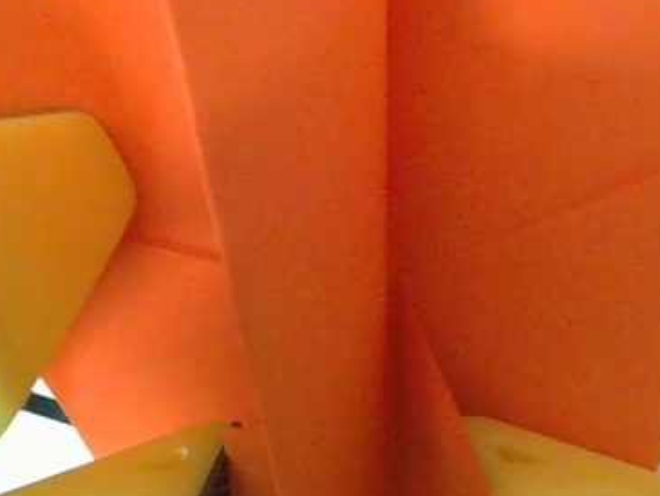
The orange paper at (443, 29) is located 55 mm from the end effector's fingertips.
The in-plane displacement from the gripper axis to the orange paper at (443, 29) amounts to 12 mm to the right and 52 mm up.
